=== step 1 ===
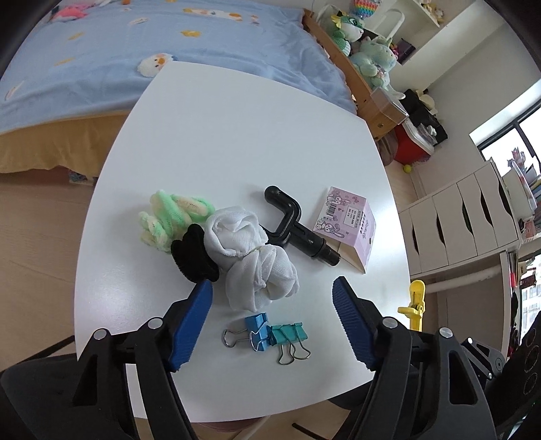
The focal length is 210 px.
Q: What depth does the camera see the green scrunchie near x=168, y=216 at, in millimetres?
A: 111
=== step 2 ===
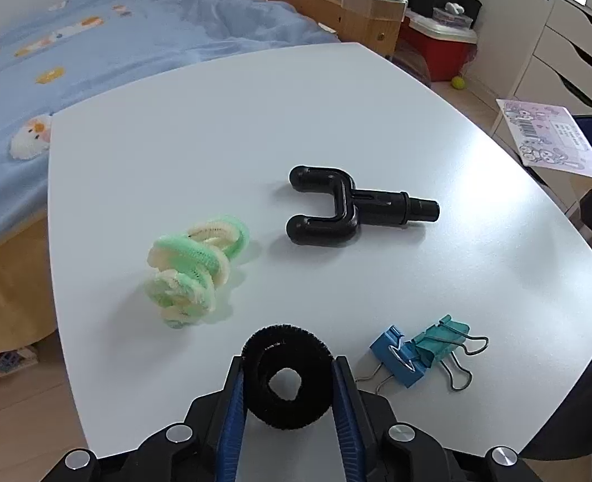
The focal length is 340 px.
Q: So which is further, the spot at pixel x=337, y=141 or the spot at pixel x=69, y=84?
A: spot at pixel x=69, y=84
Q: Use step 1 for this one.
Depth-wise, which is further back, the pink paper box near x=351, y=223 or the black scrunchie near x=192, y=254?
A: pink paper box
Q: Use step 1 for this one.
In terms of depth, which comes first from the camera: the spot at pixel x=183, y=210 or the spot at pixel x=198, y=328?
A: spot at pixel x=198, y=328
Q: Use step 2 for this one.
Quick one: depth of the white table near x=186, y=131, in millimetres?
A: 226
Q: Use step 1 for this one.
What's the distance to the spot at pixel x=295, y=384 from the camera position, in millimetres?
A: 132
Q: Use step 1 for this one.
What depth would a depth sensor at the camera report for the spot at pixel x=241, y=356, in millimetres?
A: 126
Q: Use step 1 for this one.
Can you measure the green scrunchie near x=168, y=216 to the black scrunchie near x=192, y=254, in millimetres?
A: 27
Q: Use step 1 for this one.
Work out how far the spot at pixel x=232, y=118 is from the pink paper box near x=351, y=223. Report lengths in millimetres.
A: 159
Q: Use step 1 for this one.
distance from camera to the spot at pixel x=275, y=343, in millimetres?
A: 131
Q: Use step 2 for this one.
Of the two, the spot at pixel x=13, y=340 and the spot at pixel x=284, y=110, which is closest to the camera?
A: spot at pixel x=284, y=110
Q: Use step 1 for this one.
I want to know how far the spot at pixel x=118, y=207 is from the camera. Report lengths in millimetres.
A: 124
